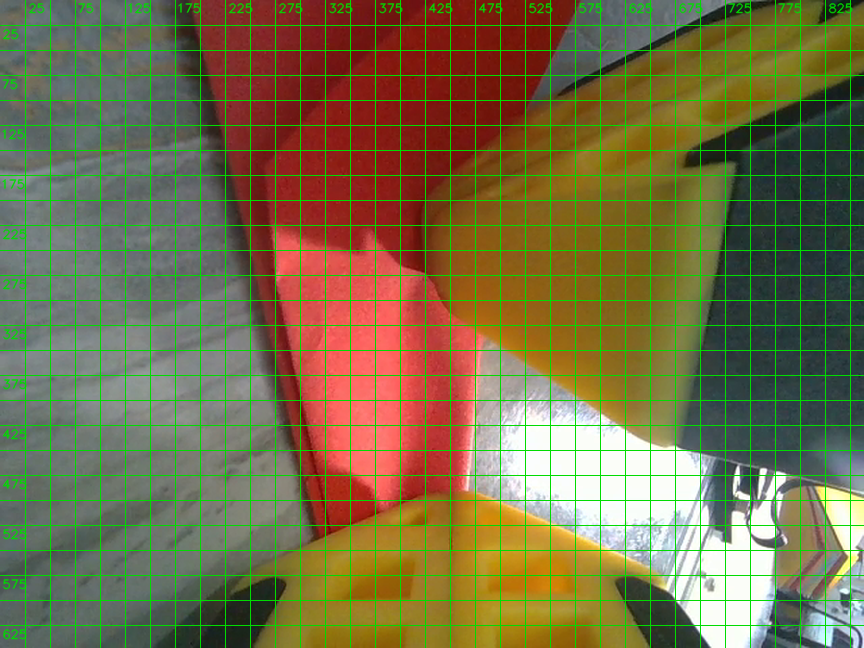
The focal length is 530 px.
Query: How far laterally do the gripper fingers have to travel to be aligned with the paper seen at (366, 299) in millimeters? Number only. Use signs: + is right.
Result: -12
